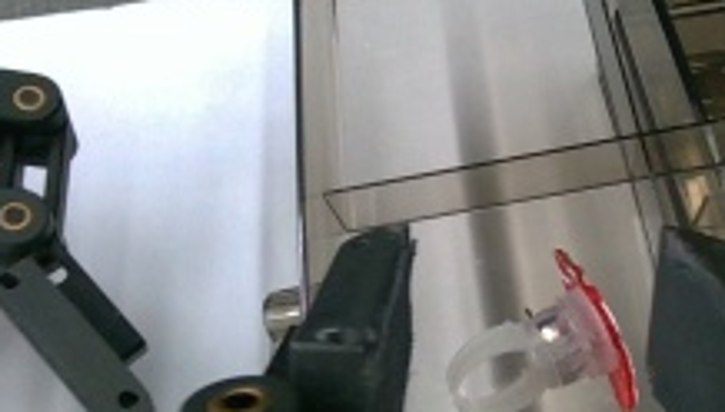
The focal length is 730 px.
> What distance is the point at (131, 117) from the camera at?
27.8 cm.
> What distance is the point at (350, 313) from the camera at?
7.8 cm.
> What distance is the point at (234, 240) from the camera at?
24.7 cm.
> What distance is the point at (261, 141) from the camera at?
26.3 cm.
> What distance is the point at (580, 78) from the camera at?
24.9 cm.
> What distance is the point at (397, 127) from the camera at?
25.5 cm.
